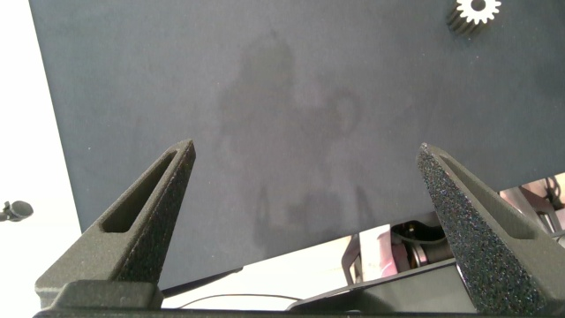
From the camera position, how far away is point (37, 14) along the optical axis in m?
0.36

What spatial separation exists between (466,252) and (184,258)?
306mm

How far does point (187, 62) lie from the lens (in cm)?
34.3

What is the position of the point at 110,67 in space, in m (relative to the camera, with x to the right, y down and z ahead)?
(-0.212, -0.113, 0.351)

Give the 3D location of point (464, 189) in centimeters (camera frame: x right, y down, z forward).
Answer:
(6.0, 1.0, 9.3)

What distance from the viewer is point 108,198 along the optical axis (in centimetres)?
34.2

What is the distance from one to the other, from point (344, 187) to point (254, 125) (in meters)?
0.12

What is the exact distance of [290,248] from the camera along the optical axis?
1.050 ft

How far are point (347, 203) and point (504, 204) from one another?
232 mm

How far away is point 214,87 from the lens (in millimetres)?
339

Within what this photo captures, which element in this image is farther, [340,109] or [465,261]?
[340,109]

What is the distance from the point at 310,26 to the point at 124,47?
0.750ft

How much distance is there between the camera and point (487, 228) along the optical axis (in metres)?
0.08

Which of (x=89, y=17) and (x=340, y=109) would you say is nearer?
(x=340, y=109)

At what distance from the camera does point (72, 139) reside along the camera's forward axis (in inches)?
13.79

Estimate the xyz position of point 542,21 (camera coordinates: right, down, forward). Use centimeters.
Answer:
(28.1, -14.8, 30.8)

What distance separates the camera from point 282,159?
12.88 inches

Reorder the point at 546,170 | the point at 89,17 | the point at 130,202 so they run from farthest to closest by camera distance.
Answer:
the point at 89,17
the point at 546,170
the point at 130,202

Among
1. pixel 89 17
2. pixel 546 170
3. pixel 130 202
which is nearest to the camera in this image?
pixel 130 202

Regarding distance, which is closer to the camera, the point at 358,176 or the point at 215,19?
the point at 358,176

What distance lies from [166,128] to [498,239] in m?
0.34

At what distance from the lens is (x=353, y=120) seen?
1.056 feet

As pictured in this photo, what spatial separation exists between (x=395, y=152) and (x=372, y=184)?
43 mm
